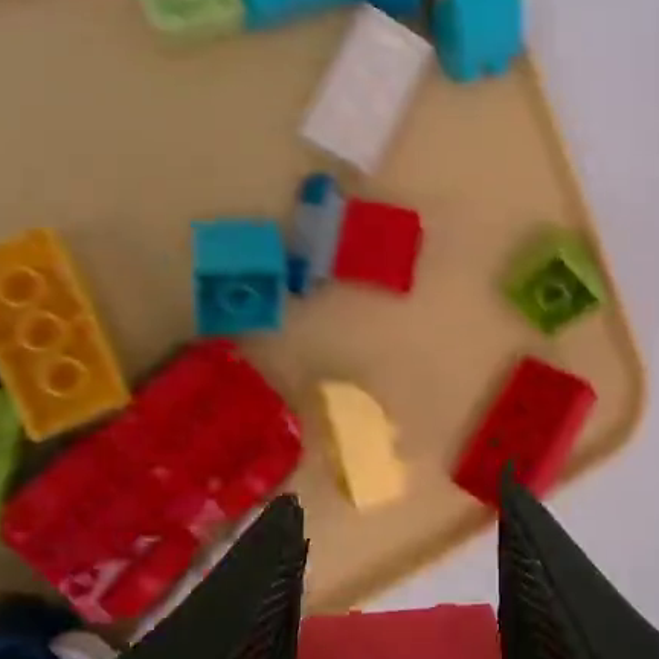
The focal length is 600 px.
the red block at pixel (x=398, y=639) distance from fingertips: 0.017 meters
